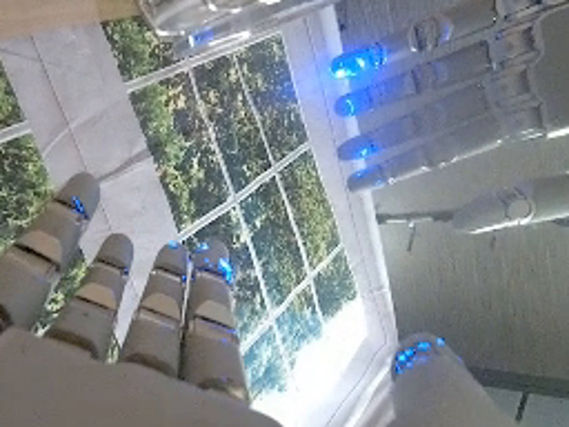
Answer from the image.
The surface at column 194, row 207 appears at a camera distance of 713 mm.
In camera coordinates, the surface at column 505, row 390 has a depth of 2160 mm.
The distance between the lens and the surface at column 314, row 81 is 1019 mm.
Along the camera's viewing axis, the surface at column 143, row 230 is 630 mm out.
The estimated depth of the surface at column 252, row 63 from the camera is 856 mm.
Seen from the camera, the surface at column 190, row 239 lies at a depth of 701 mm.
